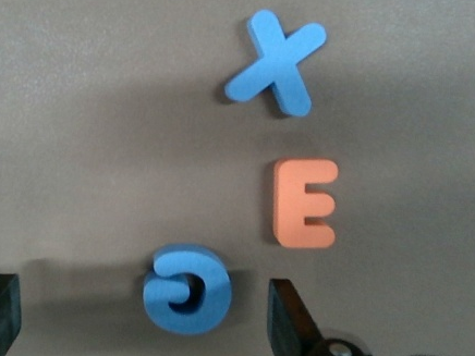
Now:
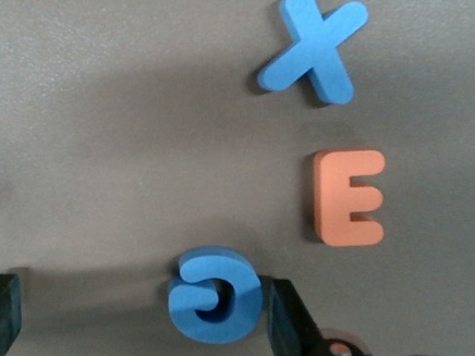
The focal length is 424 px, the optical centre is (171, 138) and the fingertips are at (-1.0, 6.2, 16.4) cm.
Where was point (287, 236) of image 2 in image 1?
[247, 237]
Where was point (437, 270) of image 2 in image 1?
[384, 274]
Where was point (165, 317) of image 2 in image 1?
[139, 308]
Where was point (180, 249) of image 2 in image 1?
[152, 245]
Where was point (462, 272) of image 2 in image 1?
[407, 277]
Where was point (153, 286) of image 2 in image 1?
[128, 279]
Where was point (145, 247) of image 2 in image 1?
[118, 242]
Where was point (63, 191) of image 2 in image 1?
[41, 185]
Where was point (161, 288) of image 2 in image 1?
[136, 281]
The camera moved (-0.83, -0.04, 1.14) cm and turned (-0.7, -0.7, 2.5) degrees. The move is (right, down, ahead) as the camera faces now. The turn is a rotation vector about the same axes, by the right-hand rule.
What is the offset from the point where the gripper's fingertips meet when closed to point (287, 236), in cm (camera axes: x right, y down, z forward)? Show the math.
Match in image 1: (247, 237)
Lens distortion: small
Corrected for the turn = (247, 237) rotated by (0.7, 0.7, -2.5) degrees = (256, 228)
Shift in x = 256 − 287 = -31 px
Pixels from centre = 256 − 171 = 85 px
Depth = (focal length × move right − pixels from centre × move ahead) ÷ shift = (424 × (-0.83) − 85 × 1.14) ÷ (-31) = (-351.92 − 96.9) ÷ (-31) = -448.82 ÷ (-31) = 14.5 cm
Right of the camera = (x − centre x) × depth ÷ focal length = (287 − 171) × 14.5 ÷ 424 = 4.0 cm
Down from the camera = (y − centre y) × depth ÷ focal length = (236 − 138) × 14.5 ÷ 424 = 3.4 cm
Offset = (right, down, depth) − fingertips = (4.0, 3.4, 14.5) − (-1.0, 6.2, 16.4) = (5.0, -2.8, -1.9) cm
Between the fingers? no
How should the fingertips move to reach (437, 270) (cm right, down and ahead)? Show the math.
Match in image 1: (384, 274)
Lens distortion: small
Corrected for the turn = (384, 274) rotated by (0.7, 0.7, -2.5) degrees = (395, 260)
Shift in x = 395 − 437 = -42 px
Pixels from centre = 395 − 171 = 224 px
Depth = (focal length × move right − pixels from centre × move ahead) ÷ shift = (424 × (-0.83) − 224 × 1.14) ÷ (-42) = (-351.92 − 255.36) ÷ (-42) = -607.28 ÷ (-42) = 14.5 cm
Right of the camera = (x − centre x) × depth ÷ focal length = (437 − 171) × 14.5 ÷ 424 = 9.1 cm
Down from the camera = (y − centre y) × depth ÷ focal length = (270 − 138) × 14.5 ÷ 424 = 4.5 cm
Offset = (right, down, depth) − fingertips = (9.1, 4.5, 14.5) − (-1.0, 6.2, 16.4) = (10.1, -1.7, -1.9) cm
Between the fingers? no
